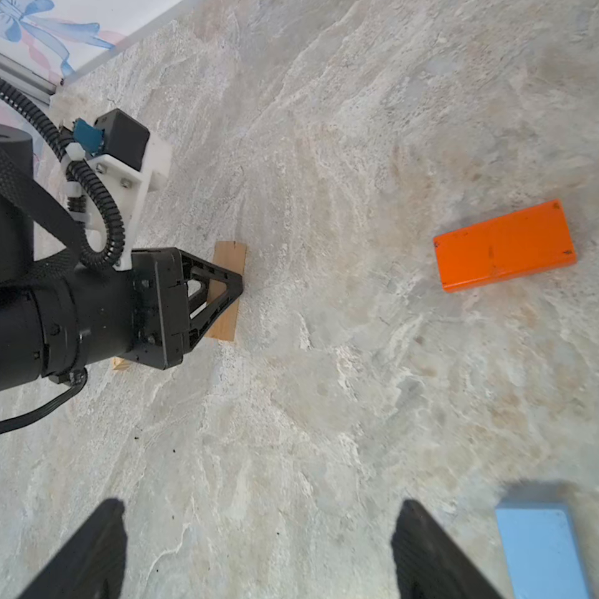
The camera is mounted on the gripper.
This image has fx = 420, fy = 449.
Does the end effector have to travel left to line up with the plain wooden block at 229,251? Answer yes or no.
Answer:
yes
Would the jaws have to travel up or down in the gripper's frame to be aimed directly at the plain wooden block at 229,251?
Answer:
down
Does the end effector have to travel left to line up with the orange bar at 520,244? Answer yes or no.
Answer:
no
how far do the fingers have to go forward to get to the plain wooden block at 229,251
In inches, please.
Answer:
approx. 10.4 in
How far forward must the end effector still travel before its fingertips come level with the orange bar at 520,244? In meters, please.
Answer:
approx. 0.136 m
